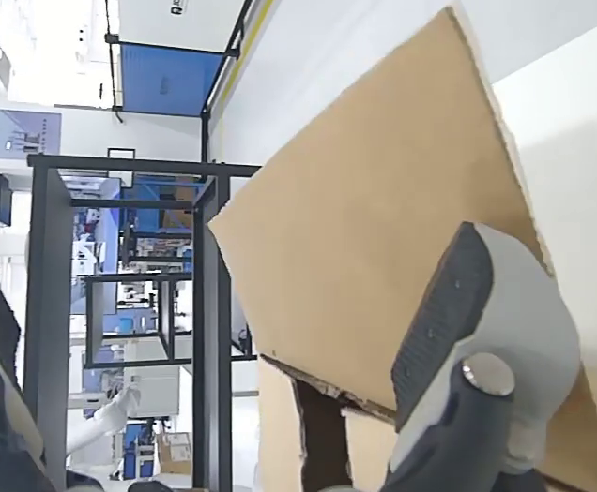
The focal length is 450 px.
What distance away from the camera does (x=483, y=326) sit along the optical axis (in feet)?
0.253

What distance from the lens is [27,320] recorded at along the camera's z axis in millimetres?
724

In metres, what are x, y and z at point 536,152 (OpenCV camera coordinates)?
(0.159, -0.059, 0.320)

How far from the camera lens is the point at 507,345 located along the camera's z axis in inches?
3.04

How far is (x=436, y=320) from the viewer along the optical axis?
9.1cm

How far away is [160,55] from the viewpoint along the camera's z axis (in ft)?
11.708

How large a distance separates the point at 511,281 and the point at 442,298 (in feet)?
0.047

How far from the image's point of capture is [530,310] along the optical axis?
8.0cm

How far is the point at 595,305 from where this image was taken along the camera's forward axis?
0.287m

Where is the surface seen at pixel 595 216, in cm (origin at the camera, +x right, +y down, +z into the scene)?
(17.3, -1.5, 28.4)

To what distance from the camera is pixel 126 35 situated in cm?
330.7

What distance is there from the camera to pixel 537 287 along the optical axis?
82mm

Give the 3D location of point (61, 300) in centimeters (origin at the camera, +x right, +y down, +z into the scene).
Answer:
(-48.8, 12.7, 88.4)

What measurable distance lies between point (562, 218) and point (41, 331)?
2.506 ft
